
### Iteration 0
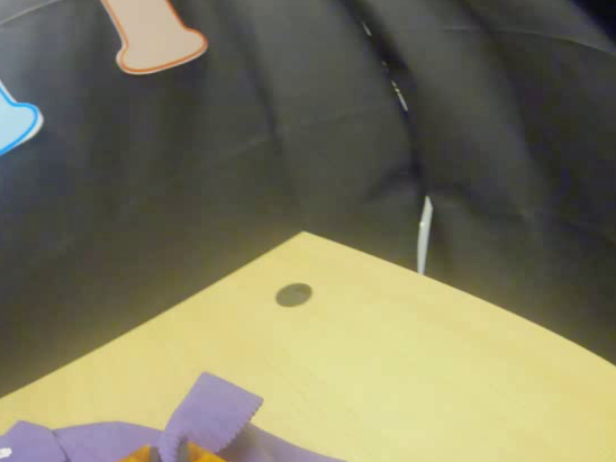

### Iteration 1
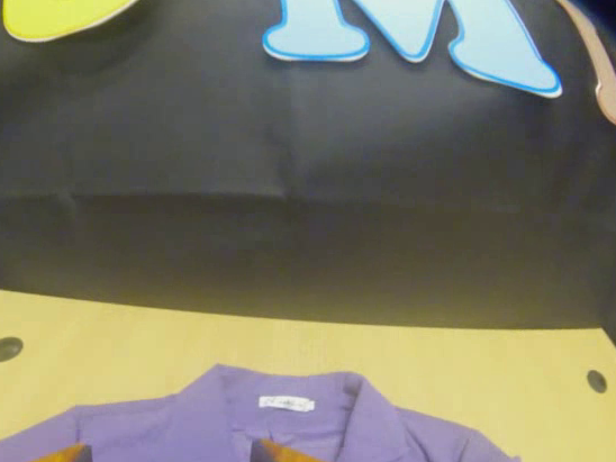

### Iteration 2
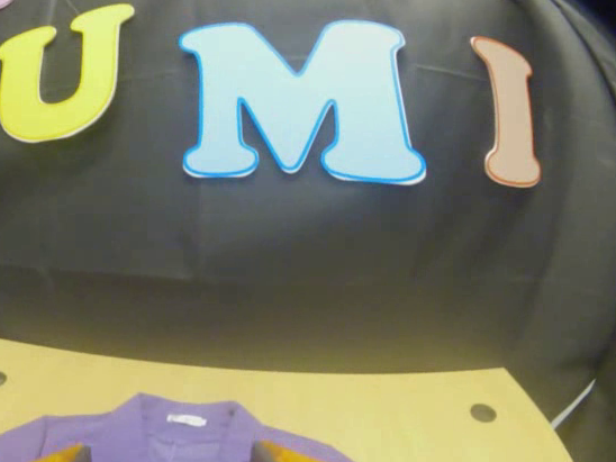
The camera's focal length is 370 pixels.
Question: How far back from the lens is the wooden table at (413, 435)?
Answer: Roughly 16.5 inches

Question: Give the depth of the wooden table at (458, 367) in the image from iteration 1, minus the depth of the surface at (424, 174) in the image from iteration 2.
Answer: -4.7 inches

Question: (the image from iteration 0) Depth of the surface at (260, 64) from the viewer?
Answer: Roughly 21.2 inches

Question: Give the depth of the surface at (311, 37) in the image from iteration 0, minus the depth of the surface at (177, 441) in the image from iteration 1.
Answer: 13.3 inches

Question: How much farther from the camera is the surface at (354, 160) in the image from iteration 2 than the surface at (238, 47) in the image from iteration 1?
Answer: 6.3 inches

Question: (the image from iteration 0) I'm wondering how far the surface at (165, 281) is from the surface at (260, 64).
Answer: Roughly 17.1 inches

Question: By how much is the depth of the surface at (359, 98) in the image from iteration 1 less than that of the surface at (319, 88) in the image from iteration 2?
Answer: 5.3 inches

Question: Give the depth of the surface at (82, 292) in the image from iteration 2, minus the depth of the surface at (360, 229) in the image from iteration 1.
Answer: 3.8 inches

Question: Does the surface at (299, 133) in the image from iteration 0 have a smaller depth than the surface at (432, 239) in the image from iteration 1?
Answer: No

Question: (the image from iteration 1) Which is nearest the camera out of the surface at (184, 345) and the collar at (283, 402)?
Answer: The collar at (283, 402)

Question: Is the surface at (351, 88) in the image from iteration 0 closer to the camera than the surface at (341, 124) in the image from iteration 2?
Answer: No

